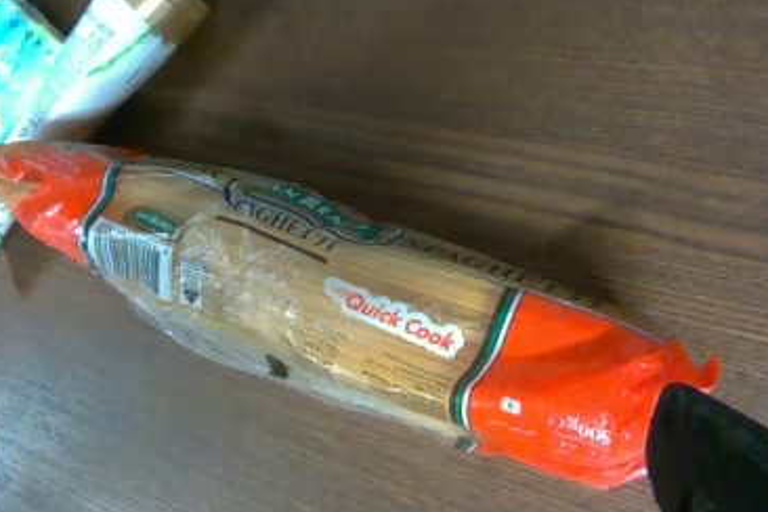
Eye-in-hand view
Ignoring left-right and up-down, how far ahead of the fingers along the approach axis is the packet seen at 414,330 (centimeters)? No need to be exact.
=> 11 centimeters
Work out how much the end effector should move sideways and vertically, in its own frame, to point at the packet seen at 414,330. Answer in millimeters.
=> Right 32 millimeters, down 72 millimeters
